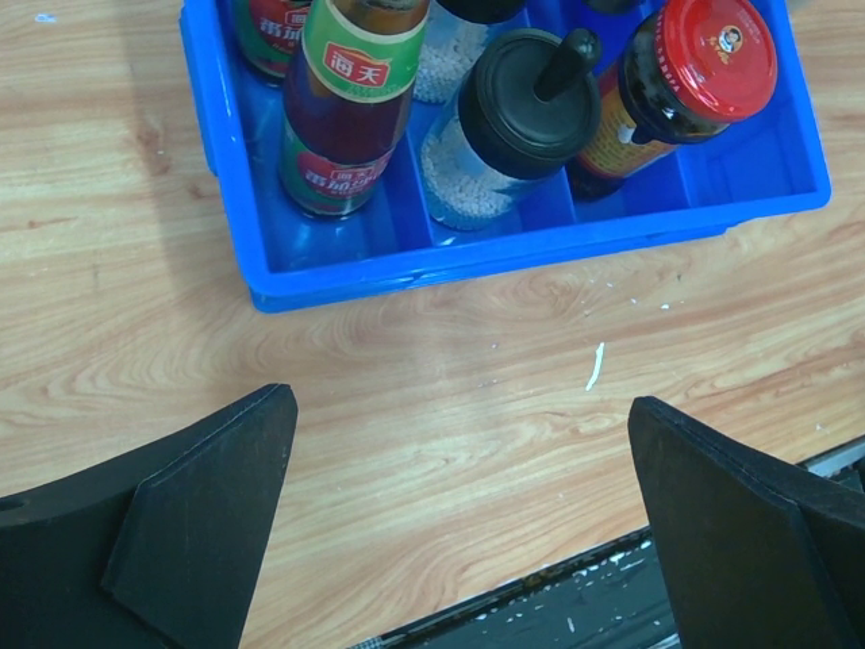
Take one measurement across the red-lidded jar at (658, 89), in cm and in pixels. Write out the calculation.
Real size ≈ 5.5 cm
Edge pixels: (631, 40), (688, 143)
Size in pixels = √((688 - 631)² + (143 - 40)²) = 118 px
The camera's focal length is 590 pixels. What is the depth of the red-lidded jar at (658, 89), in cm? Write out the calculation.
Depth = focal length · real size / size in pixels = 590 · 5.5 / 118 = 27.5 cm
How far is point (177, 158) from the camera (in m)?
0.309
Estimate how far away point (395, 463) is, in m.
0.331
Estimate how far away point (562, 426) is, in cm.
37.0
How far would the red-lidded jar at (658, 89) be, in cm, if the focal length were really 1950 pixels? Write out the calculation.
Depth = focal length · real size / size in pixels = 1950 · 5.5 / 118 = 90.9 cm
